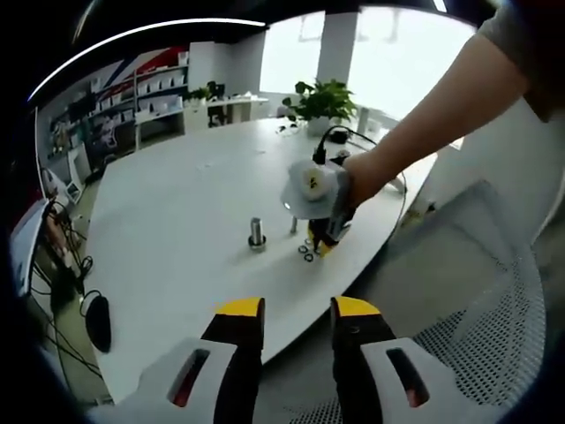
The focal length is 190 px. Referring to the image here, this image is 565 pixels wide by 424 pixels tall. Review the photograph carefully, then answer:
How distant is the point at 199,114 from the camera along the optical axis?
7.827 feet

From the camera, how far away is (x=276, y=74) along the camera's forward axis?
3.174 meters

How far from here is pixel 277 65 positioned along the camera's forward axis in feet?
9.989

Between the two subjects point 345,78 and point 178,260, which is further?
point 345,78

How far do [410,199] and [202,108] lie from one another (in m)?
3.075

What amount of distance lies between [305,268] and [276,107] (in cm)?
411.3

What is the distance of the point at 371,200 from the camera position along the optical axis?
1.753ft

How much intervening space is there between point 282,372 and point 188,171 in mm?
643

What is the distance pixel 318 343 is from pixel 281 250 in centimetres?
18.7

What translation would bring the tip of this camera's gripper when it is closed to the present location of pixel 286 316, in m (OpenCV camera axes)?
(-0.011, 0.103, 0.133)

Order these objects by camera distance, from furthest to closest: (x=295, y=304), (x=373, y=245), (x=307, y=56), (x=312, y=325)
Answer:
(x=307, y=56), (x=373, y=245), (x=295, y=304), (x=312, y=325)

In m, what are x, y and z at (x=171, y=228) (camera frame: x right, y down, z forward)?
(-0.286, 0.028, 0.364)

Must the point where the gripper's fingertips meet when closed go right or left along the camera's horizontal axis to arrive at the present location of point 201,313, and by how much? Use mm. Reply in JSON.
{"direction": "left", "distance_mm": 144}

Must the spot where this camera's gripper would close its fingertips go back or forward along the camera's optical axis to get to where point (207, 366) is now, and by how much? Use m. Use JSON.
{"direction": "back", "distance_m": 0.080}

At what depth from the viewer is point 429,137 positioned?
17.0cm

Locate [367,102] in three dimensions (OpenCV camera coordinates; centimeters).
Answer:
(108.0, -169.1, 228.1)

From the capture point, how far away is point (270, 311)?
0.856 feet

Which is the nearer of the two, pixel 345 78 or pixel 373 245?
pixel 373 245

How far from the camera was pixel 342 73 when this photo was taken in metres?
2.270

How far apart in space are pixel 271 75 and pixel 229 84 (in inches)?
69.36

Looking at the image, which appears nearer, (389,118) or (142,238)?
(142,238)

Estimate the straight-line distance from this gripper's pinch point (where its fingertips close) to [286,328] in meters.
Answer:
0.166

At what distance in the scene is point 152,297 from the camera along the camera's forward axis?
0.769 ft

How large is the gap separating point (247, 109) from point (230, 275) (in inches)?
140.32

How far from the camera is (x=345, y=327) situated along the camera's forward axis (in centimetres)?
7.4

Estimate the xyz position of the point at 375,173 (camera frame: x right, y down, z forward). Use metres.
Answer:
(0.104, -0.055, 0.224)

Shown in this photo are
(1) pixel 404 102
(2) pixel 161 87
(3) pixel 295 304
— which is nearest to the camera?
(3) pixel 295 304
